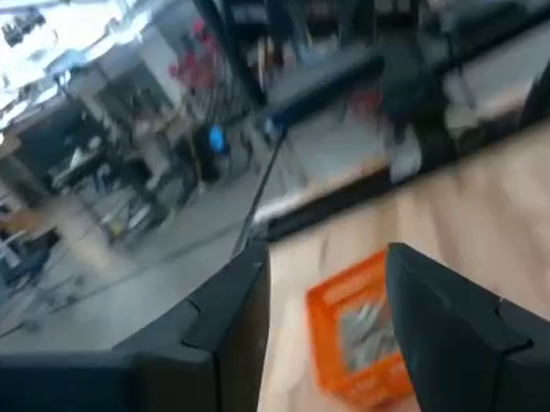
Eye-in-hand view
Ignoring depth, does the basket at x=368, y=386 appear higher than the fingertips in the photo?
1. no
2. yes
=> 1
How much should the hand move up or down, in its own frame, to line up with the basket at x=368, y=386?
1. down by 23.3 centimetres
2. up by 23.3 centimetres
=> 1
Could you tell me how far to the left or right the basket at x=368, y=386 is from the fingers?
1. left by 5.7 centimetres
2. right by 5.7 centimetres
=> 2
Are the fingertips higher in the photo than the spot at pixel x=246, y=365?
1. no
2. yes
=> 2
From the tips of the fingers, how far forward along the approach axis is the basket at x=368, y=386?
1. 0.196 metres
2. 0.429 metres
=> 1
